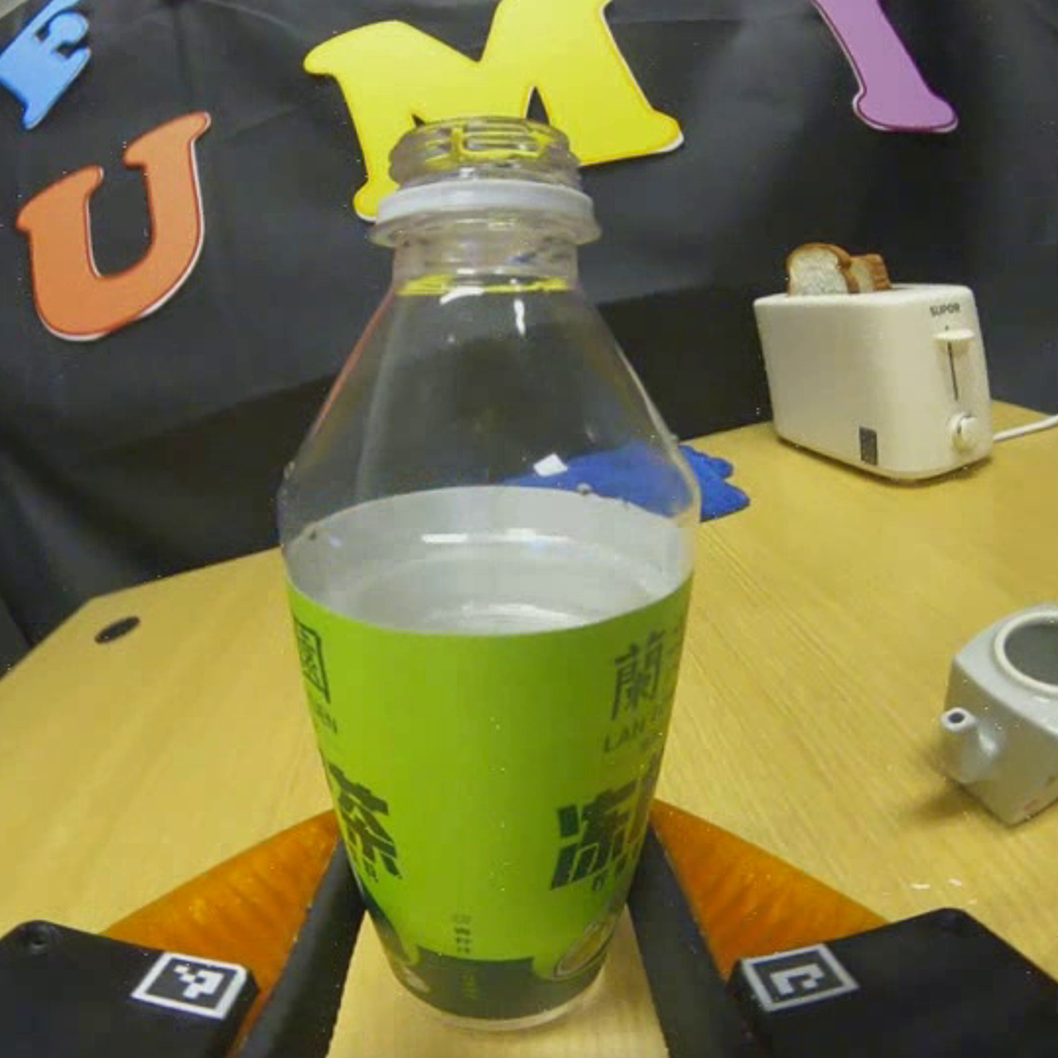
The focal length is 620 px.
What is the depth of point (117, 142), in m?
0.474
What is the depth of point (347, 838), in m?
0.100
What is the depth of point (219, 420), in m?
0.580
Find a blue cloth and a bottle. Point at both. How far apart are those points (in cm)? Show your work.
Blue cloth: at (615, 471), depth: about 7.7 cm
Bottle: at (493, 491), depth: about 7.4 cm
Gap across the image: about 1.6 cm
Depth gap = 7.7 - 7.4 = 0.3 cm
Straight-line distance = sqrt(gap across the image^2 + depth gap^2) = sqrt(1.6^2 + 0.3^2) = 1.6 cm
